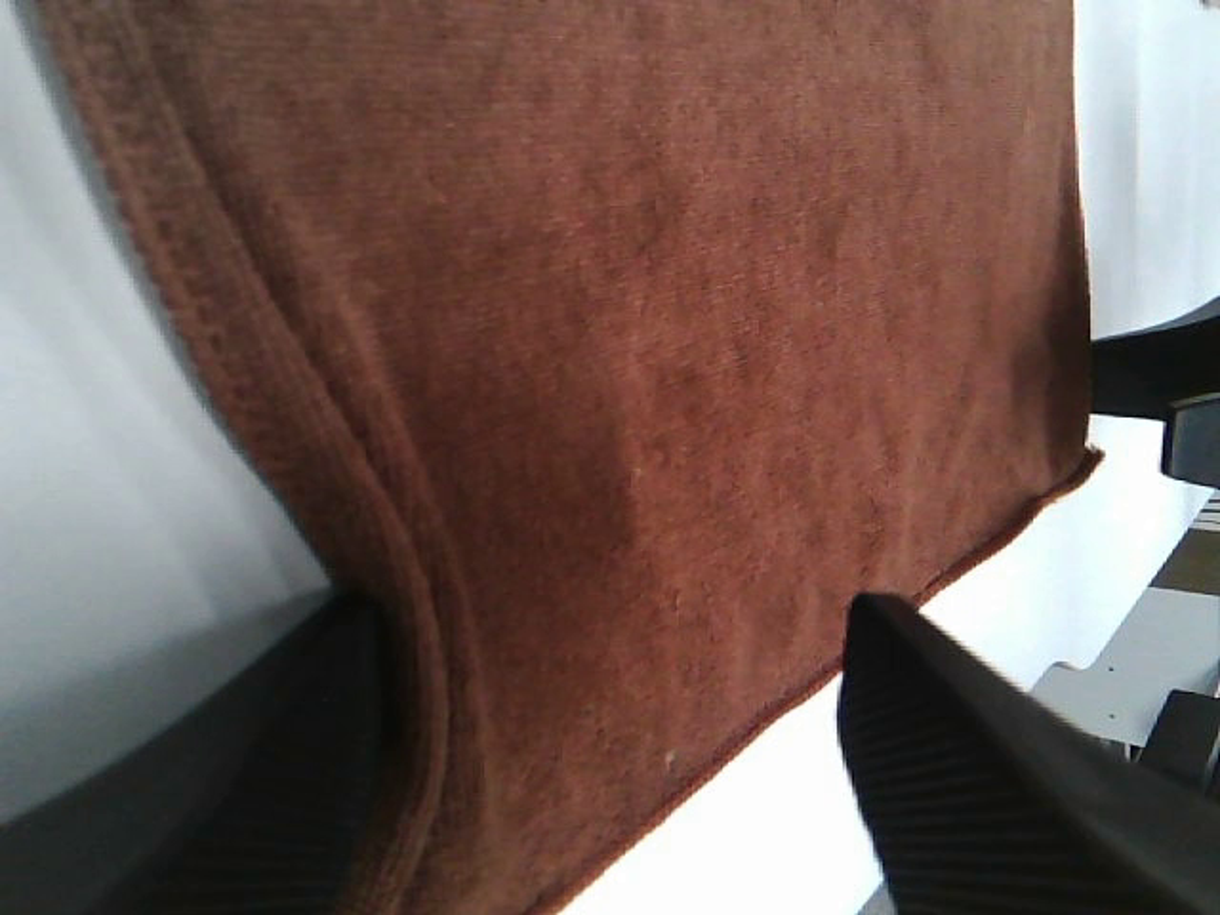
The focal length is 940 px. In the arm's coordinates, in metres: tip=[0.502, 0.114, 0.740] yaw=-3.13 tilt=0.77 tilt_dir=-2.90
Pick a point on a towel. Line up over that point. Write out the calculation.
Towel: at (668, 382)
Where the gripper would land: (517, 619)
Error right in the picture ≈ 0.035 m
Error up in the picture ≈ 0.030 m
Picture right, in the arm's axes = (cos(yaw), sin(yaw)) = (cos(-3.13), sin(-3.13)) = (-1.000, -0.012)
Picture up, in the arm's axes = (-sin(yaw), cos(yaw)) = (0.012, -1.000)
Move = error right × picture right + error up × picture up = 0.035 × (-1.000, -0.012) + 0.030 × (0.012, -1.000) = (-0.035, -0.030) m
New position = tip + move = (0.502, 0.114) + (-0.035, -0.030) = (0.467, 0.084) m
Length of the move = √((-0.035)² + (-0.030)²) = 0.046 m
Lined up before the move (within 0.02 m)? 0.046 ≥ 0.02, so no
